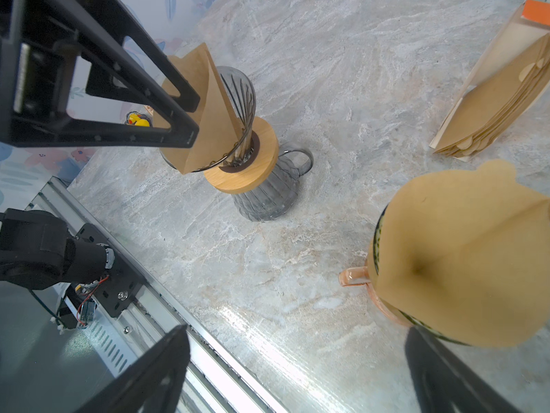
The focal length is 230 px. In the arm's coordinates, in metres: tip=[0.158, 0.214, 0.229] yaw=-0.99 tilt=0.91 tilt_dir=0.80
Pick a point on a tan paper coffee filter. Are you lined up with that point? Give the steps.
Tan paper coffee filter: pixel (468, 265)
Going straight down, the gripper lands at: (343, 321)
Offset right in the image ~ 0.101 m
Offset up in the image ~ 0.037 m
Image right, in the arm's axes = (cos(yaw), sin(yaw)) = (cos(-0.99), sin(-0.99)) = (0.549, -0.836)
Image up, in the arm's axes = (-sin(yaw), cos(yaw)) = (0.836, 0.549)
Move = offset right * image right + offset up * image up = 0.101 * (0.549, -0.836) + 0.037 * (0.836, 0.549) = (0.086, -0.064) m
Target = tip + move = (0.158, 0.214) + (0.086, -0.064) = (0.244, 0.150) m
Distance to move = sqrt(0.086**2 + (-0.064)**2) = 0.107 m
Lined up (within 0.02 m)? 0.107 >= 0.02, so no
